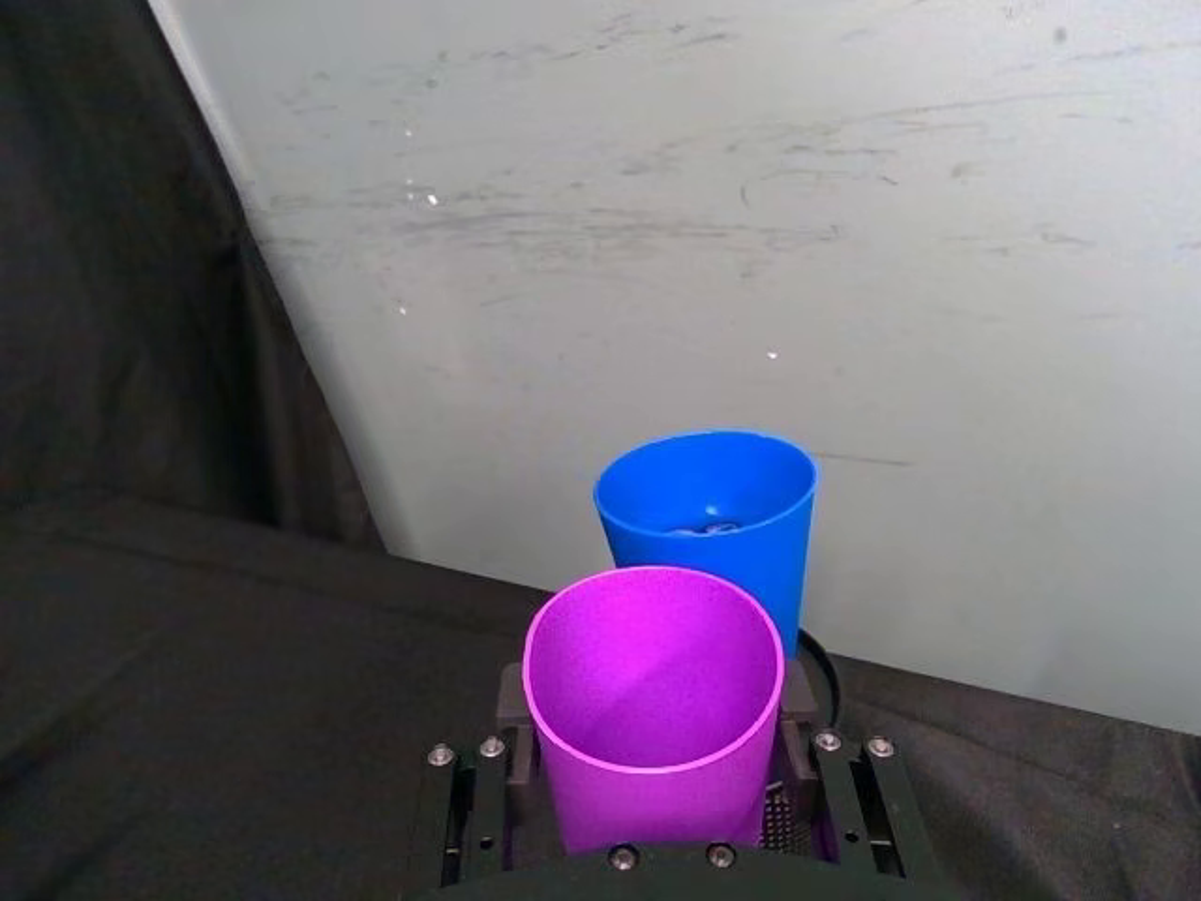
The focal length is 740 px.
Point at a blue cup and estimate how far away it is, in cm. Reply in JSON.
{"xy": [710, 502], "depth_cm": 24.4}
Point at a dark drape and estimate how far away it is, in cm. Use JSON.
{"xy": [156, 380], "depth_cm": 74.0}
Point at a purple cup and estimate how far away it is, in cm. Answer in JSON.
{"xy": [652, 667], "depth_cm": 15.3}
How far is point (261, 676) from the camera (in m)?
0.435
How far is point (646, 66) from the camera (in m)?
0.532
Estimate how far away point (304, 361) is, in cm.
81.8
